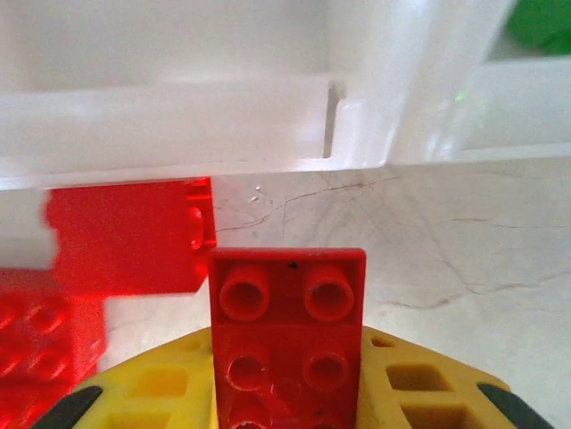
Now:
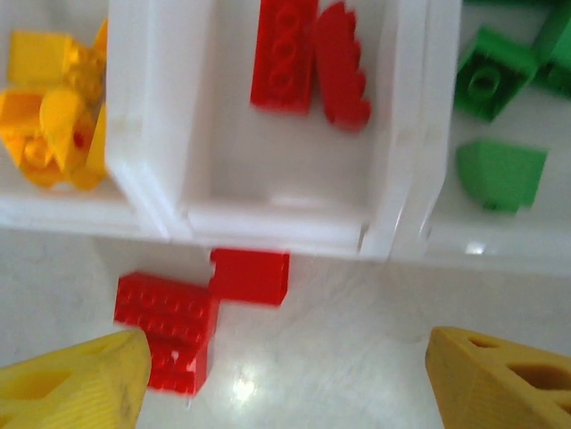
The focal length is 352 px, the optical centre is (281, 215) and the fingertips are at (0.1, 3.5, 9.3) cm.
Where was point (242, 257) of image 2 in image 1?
[107, 202]
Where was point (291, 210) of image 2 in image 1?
[188, 87]
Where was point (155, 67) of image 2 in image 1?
out of view
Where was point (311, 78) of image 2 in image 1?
out of view
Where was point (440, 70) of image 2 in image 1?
out of view
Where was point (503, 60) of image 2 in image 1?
out of view
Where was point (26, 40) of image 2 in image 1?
out of view
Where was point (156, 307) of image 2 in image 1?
out of view
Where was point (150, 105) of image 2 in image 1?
out of view
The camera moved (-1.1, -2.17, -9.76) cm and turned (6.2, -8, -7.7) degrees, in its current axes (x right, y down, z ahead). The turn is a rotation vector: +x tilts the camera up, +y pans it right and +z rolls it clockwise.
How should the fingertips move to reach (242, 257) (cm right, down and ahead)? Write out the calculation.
Match in image 1: (107, 202)
Lens distortion: small
Without the rotation = (107, 202) rotated by (-6.2, 8, 7.7) degrees = (165, 221)
Disparity in x = 165 - 242 = -77 px
Pixels from centre = 165 - 281 = -116 px
Depth = (focal length * move right - pixels from centre * move ahead) / disparity = (352 * (-1.1) - (-116) * (-9.76)) / (-77) = (-387.2 - 1132.16) / (-77) = -1519.36 / (-77) = 19.7 cm
Right of the camera = (x - centre x) * depth / focal length = (242 - 281) * 19.7 / 352 = -2.2 cm
Down from the camera = (y - centre y) * depth / focal length = (257 - 215) * 19.7 / 352 = 2.4 cm
From the fingertips = (right, down, depth) - fingertips = (-2.2, 2.4, 19.7) - (0.1, 3.5, 9.3) = (-2.3, -1.1, 10.4) cm
Between the fingers? no
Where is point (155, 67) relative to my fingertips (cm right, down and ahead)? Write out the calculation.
Match in image 1: out of view, so can't triangulate
Depth by eye ~ 15.3 cm
Right of the camera = (x - centre x) * depth / focal length = (155 - 281) * 15.3 / 352 = -5.5 cm
Down from the camera = (y - centre y) * depth / focal length = (67 - 215) * 15.3 / 352 = -6.4 cm
From the fingertips = (right, down, depth) - fingertips = (-5.5, -6.4, 15.3) - (0.1, 3.5, 9.3) = (-5.6, -9.9, 6.0) cm
Between the fingers? no
